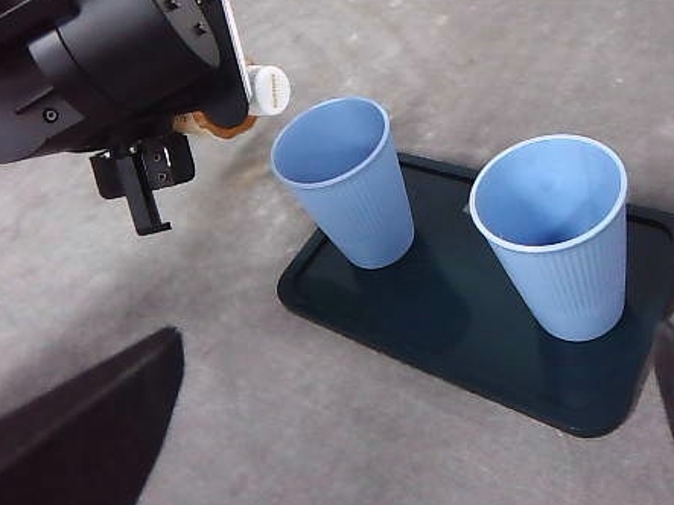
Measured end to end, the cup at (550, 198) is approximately 11.8 centimetres.
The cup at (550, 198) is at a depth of 41.3 centimetres.
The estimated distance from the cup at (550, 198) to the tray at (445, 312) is 10.8 centimetres.
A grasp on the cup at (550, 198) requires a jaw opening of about 7.4 centimetres.
